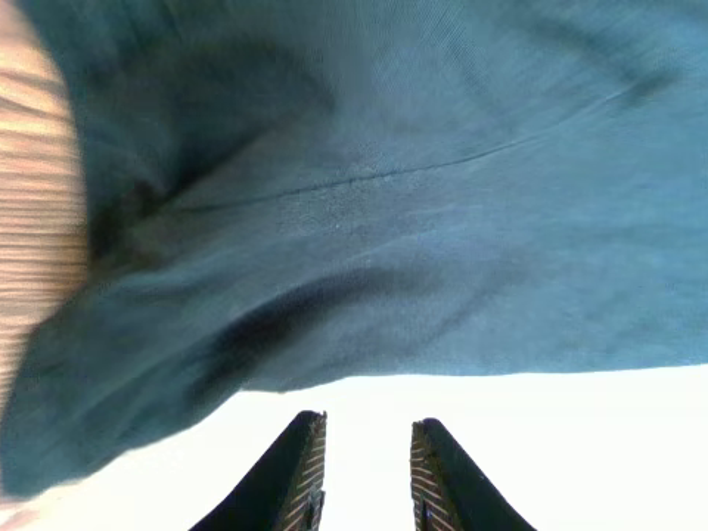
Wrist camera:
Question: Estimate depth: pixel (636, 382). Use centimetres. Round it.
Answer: ~20 cm

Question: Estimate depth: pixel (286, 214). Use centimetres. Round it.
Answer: ~14 cm

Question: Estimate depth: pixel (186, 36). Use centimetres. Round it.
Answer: ~13 cm

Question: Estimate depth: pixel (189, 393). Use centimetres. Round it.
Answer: ~17 cm

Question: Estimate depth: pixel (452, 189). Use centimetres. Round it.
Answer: ~15 cm

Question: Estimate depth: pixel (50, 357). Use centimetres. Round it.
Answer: ~15 cm

